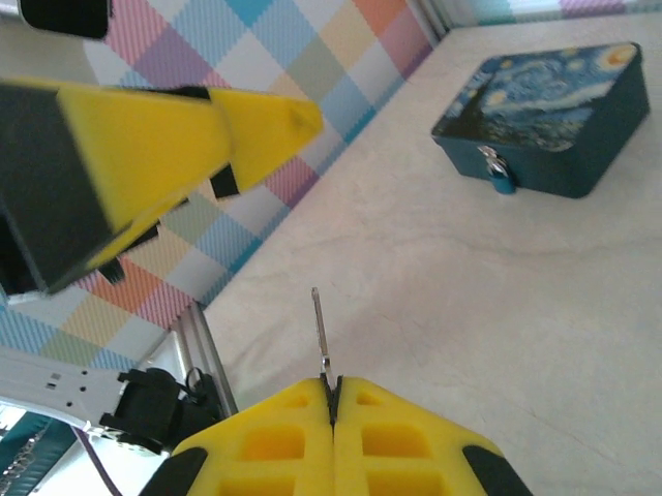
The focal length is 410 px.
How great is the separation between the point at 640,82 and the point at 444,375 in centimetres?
33.0

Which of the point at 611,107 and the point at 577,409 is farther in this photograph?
the point at 611,107

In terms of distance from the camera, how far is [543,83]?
409 millimetres

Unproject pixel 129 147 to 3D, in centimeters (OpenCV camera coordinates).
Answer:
(-4.9, -2.5, 10.1)

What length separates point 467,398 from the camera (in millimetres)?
362

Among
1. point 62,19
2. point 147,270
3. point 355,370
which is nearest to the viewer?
point 62,19

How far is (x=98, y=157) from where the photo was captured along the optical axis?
9.9cm

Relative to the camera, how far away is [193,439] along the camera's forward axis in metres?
0.067

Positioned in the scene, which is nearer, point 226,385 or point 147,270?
point 226,385

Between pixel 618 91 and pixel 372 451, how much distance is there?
1.380 feet

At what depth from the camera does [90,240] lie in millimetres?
107

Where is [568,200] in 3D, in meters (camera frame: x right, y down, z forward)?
(0.244, -0.049, 0.406)

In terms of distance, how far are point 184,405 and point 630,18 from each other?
2.386ft

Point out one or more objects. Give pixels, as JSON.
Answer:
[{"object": "thin silvery metal key", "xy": [321, 332]}]

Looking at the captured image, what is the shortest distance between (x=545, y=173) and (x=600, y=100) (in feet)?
0.245

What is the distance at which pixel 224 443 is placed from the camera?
2.56 inches

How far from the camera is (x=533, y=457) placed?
12.04 inches

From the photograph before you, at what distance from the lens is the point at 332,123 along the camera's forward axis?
2.594 ft
